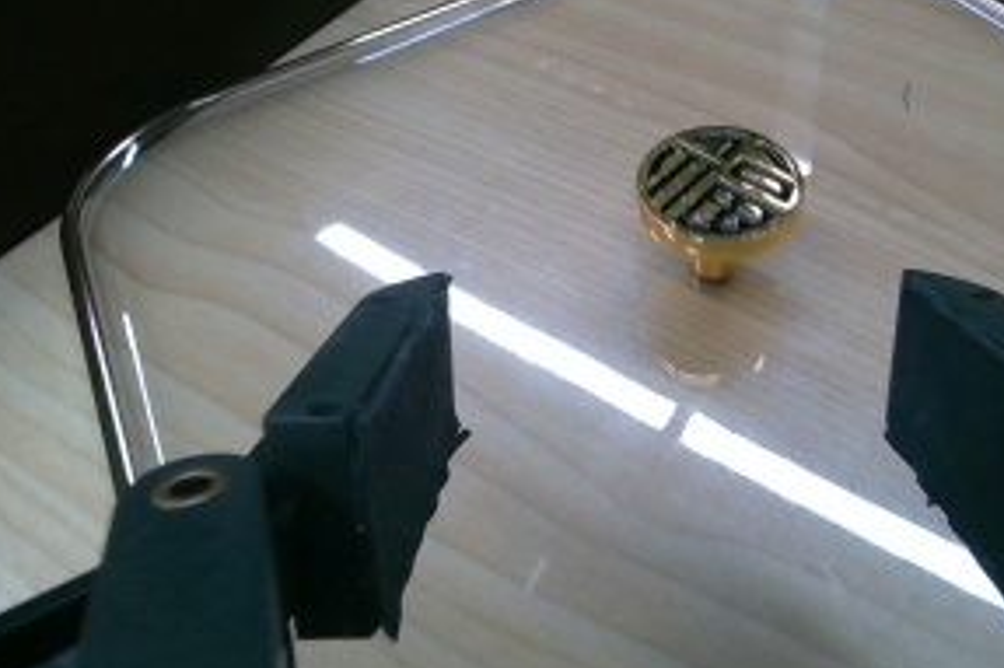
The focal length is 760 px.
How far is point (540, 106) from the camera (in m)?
0.210
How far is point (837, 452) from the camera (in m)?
0.143
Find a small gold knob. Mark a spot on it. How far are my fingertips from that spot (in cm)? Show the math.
Where the fingertips would meet: at (667, 313), depth ~ 11.2 cm
Small gold knob: at (718, 183), depth ~ 14.8 cm
Ahead = object depth - fingertip depth = 14.8 - 11.2 = 3.6 cm
Right of the fingertips ~ 1.3 cm
Down from the fingertips ~ -2.3 cm
Total distance = sqrt(ahead**2 + right**2 + down**2) = sqrt(3.6**2 + 1.3**2 + (-2.3)**2) = 4.5 cm
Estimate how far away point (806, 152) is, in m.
0.193
